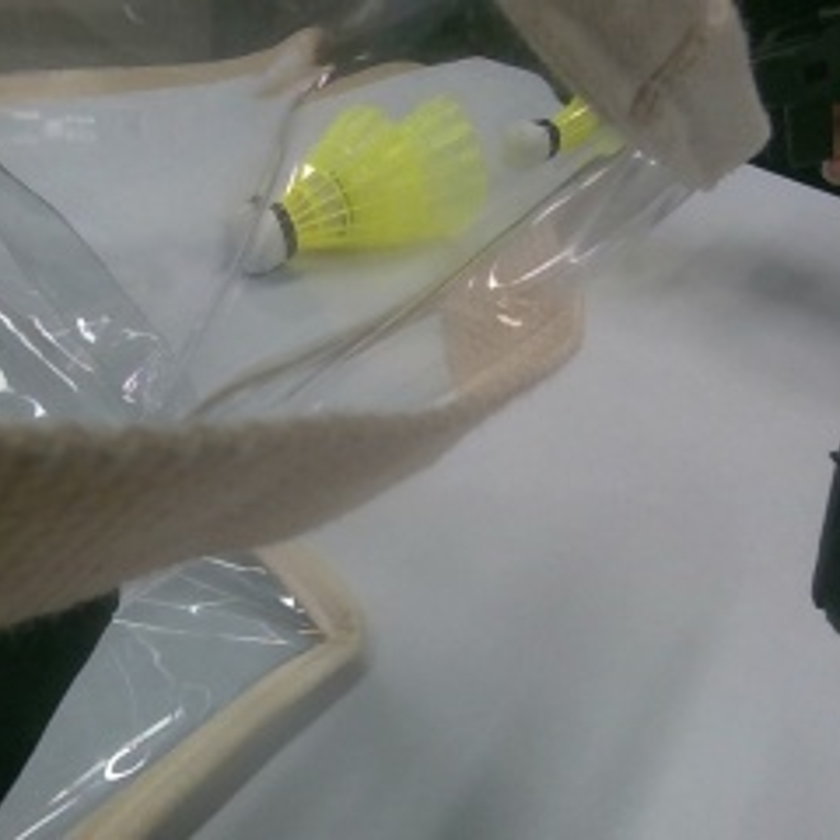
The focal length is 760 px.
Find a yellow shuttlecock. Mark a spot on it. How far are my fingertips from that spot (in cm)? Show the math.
Where the fingertips would meet: pixel (458, 463), depth ≈ 11.2 cm
Yellow shuttlecock: pixel (386, 190), depth ≈ 32.0 cm
Ahead = object depth - fingertip depth = 32.0 - 11.2 = 20.8 cm
Right of the fingertips ≈ -1.0 cm
Down from the fingertips ≈ -10.3 cm
Straight-line distance = √(ahead² + right² + down²) = √(20.8² + (-1.0)² + (-10.3)²) = 23.2 cm
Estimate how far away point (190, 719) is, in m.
0.154
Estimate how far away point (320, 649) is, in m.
0.168
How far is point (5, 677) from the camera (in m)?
0.067
